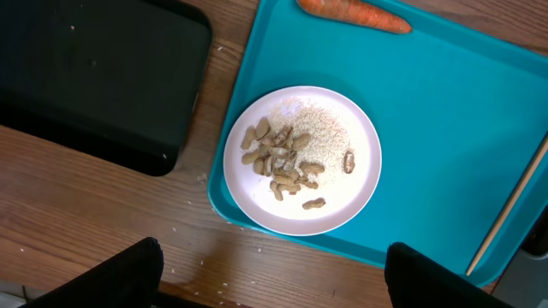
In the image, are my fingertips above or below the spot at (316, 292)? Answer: In the image, the fingertips are above the spot at (316, 292).
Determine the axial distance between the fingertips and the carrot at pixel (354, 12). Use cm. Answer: Approximately 25 cm.
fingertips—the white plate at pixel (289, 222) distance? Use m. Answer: That's about 0.27 m.
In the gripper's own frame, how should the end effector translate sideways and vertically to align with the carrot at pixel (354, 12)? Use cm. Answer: To center the carrot at pixel (354, 12) on the tool axis, the gripper moves 8 cm to the right and 8 cm up.
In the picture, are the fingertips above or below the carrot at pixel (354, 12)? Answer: The fingertips appear below the carrot at pixel (354, 12) in the picture.
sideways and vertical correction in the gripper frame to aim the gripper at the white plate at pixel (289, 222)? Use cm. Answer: Move the gripper 2 cm to the right and 17 cm down.
